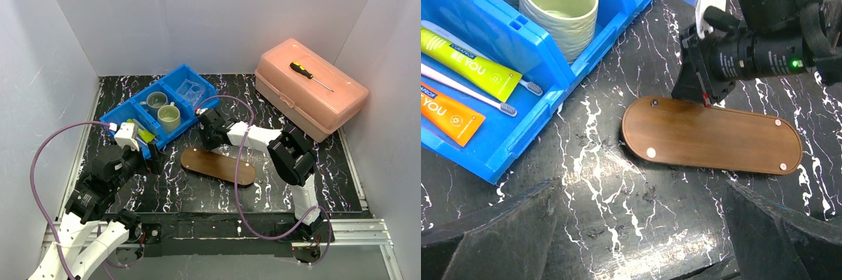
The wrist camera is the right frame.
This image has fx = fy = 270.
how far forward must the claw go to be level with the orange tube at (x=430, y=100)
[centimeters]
About 17 cm
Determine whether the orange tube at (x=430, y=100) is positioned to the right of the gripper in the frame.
No
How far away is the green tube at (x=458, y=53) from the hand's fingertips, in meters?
About 0.34 m
